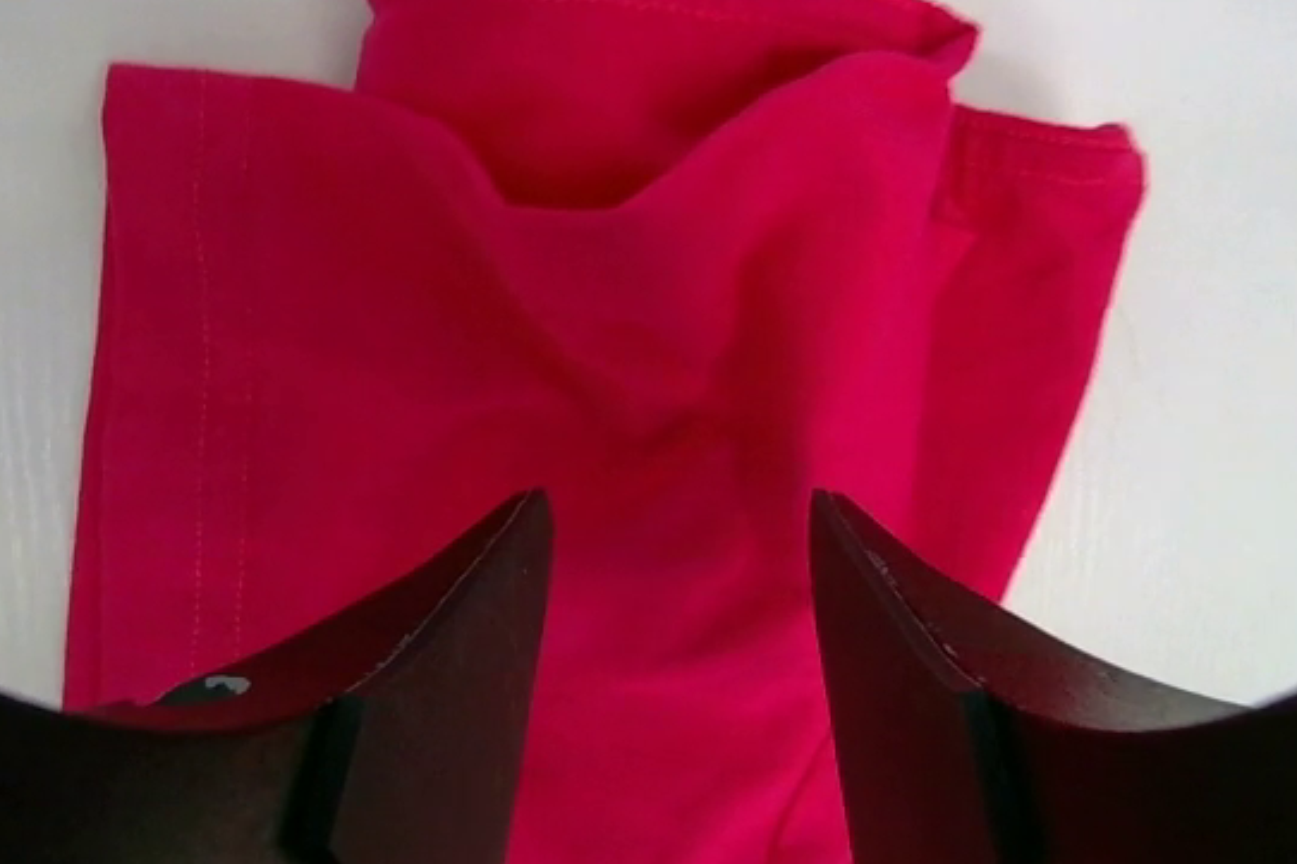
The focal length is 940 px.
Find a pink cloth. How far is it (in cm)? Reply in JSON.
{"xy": [652, 235], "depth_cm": 17.0}
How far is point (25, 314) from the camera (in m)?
0.160
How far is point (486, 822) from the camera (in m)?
0.104
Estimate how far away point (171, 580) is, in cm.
16.9
